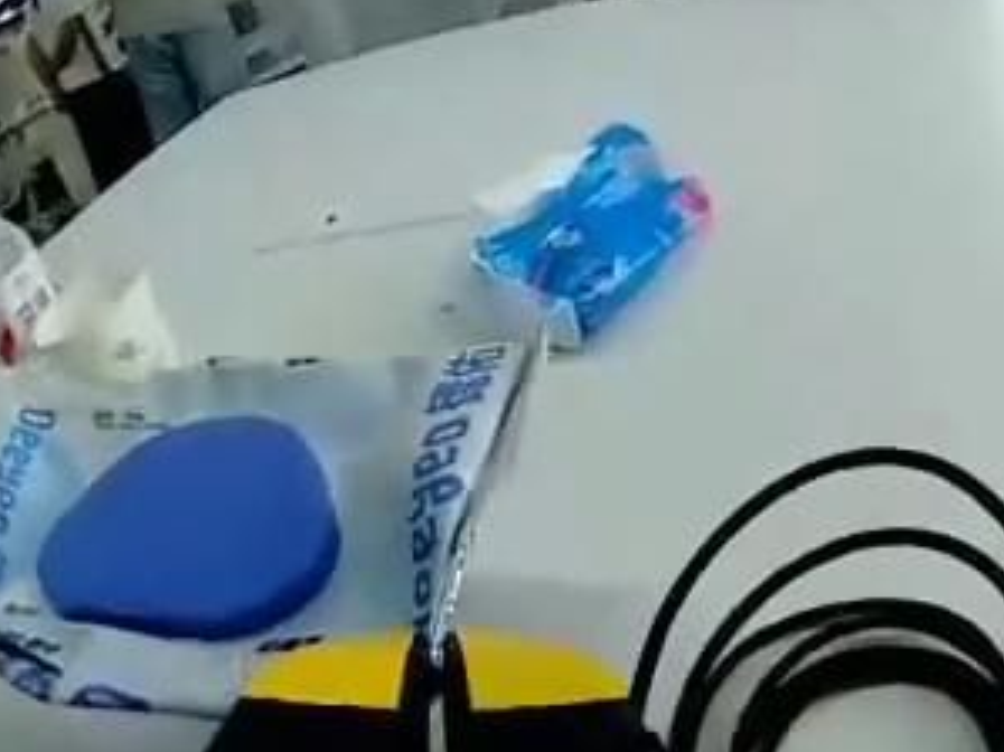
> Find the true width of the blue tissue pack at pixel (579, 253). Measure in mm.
~68mm
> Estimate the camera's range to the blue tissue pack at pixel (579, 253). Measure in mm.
~341mm
